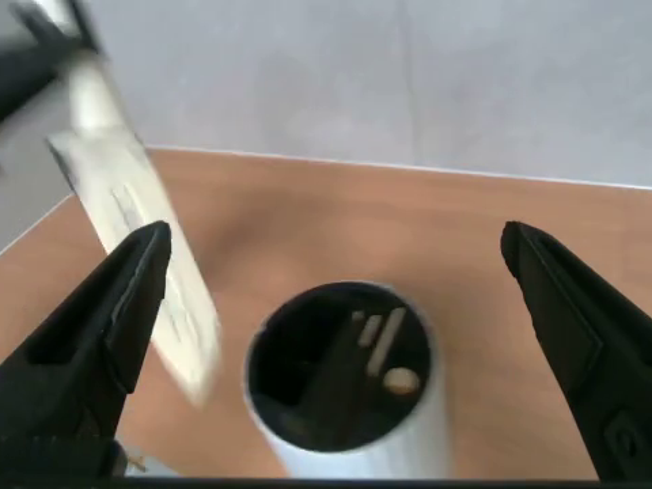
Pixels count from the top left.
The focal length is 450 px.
| real distance the surface at (268, 107) to the surface at (165, 404) | 54.1 cm. |
| the holder seen at (336, 387)-the surface at (59, 231) closer to camera | The holder seen at (336, 387). |
| nearer item, the surface at (336, 107) vs the surface at (224, 107) | The surface at (336, 107). |
| more distant: the surface at (408, 69) or the surface at (284, 148) | The surface at (284, 148). |
